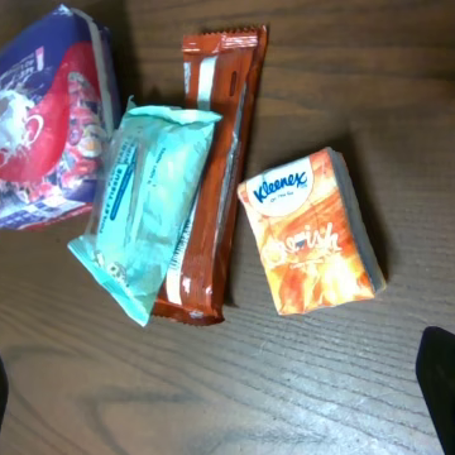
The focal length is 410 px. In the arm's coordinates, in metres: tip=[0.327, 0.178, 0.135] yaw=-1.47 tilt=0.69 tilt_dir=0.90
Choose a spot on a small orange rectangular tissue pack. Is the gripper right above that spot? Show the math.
Small orange rectangular tissue pack: at (317, 254)
Spot straight below the gripper: (327, 306)
Error right in the image ~ -0.003 m
Error up in the image ~ 0.025 m
Image right, in the arm's axes = (cos(yaw), sin(yaw)) = (cos(-1.47), sin(-1.47)) = (0.101, -0.995)
Image up, in the arm's axes = (-sin(yaw), cos(yaw)) = (0.995, 0.101)
Move = error right * image right + error up * image up = -0.003 * (0.101, -0.995) + 0.025 * (0.995, 0.101) = (0.025, 0.006) m
Target = tip + move = (0.327, 0.178) + (0.025, 0.006) = (0.352, 0.184) m
Length of the move = sqrt(0.025**2 + 0.006**2) = 0.026 m
Lined up (within 0.02 m)? 0.026 >= 0.02, so no
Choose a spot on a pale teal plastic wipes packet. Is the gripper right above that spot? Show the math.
Pale teal plastic wipes packet: at (157, 153)
Spot straight below the gripper: (327, 306)
Error right in the image ~ -0.086 m
Error up in the image ~ 0.078 m
Image right, in the arm's axes = (cos(yaw), sin(yaw)) = (cos(-1.47), sin(-1.47)) = (0.101, -0.995)
Image up, in the arm's axes = (-sin(yaw), cos(yaw)) = (0.995, 0.101)
Move = error right * image right + error up * image up = -0.086 * (0.101, -0.995) + 0.078 * (0.995, 0.101) = (0.069, 0.093) m
Target = tip + move = (0.327, 0.178) + (0.069, 0.093) = (0.396, 0.271) m
Length of the move = sqrt(0.069**2 + 0.093**2) = 0.116 m
Lined up (within 0.02 m)? 0.116 >= 0.02, so no
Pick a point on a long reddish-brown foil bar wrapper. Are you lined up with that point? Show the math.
Long reddish-brown foil bar wrapper: at (224, 56)
Spot straight below the gripper: (327, 306)
Error right in the image ~ -0.059 m
Error up in the image ~ 0.138 m
Image right, in the arm's axes = (cos(yaw), sin(yaw)) = (cos(-1.47), sin(-1.47)) = (0.101, -0.995)
Image up, in the arm's axes = (-sin(yaw), cos(yaw)) = (0.995, 0.101)
Move = error right * image right + error up * image up = -0.059 * (0.101, -0.995) + 0.138 * (0.995, 0.101) = (0.131, 0.073) m
Target = tip + move = (0.327, 0.178) + (0.131, 0.073) = (0.458, 0.251) m
Length of the move = sqrt(0.131**2 + 0.073**2) = 0.150 m
Lined up (within 0.02 m)? 0.150 >= 0.02, so no
